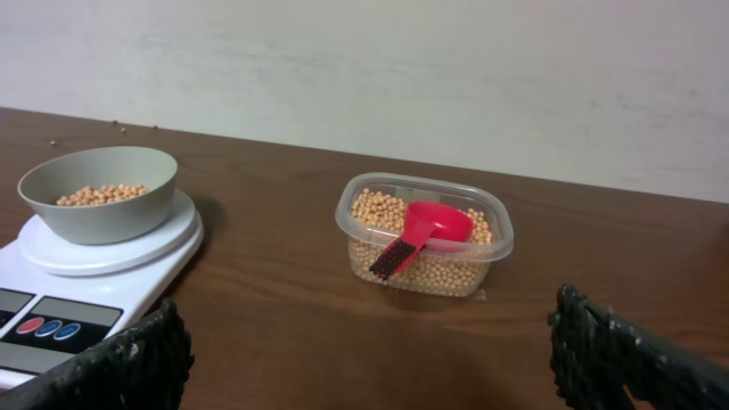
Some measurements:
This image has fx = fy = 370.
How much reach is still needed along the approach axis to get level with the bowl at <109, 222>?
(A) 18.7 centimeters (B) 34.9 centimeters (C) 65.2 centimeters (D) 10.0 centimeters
(A) 18.7 centimeters

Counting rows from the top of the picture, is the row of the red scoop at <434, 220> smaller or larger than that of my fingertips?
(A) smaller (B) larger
(A) smaller

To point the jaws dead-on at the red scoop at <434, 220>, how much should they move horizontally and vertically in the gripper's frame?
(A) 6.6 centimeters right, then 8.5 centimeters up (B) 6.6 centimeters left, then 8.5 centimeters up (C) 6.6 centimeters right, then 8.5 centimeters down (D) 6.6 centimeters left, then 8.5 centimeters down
(C) 6.6 centimeters right, then 8.5 centimeters down

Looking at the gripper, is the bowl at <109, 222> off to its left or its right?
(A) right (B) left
(B) left

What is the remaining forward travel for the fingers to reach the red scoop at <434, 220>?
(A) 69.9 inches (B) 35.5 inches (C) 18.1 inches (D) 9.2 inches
(D) 9.2 inches

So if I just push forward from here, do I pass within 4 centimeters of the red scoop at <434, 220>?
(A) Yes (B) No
(B) No

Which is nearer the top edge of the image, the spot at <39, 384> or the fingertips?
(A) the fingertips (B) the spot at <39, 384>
(A) the fingertips

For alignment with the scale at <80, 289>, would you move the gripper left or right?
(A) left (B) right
(A) left

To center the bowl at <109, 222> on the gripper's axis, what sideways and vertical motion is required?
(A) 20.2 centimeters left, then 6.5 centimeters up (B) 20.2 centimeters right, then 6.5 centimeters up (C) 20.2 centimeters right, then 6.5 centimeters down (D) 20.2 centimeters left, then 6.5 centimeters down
(D) 20.2 centimeters left, then 6.5 centimeters down

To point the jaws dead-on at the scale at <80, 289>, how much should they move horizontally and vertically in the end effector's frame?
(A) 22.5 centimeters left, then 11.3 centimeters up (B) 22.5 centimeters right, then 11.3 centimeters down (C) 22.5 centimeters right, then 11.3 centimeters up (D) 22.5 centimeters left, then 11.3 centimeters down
(D) 22.5 centimeters left, then 11.3 centimeters down

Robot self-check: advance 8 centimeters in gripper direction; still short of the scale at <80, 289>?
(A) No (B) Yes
(B) Yes

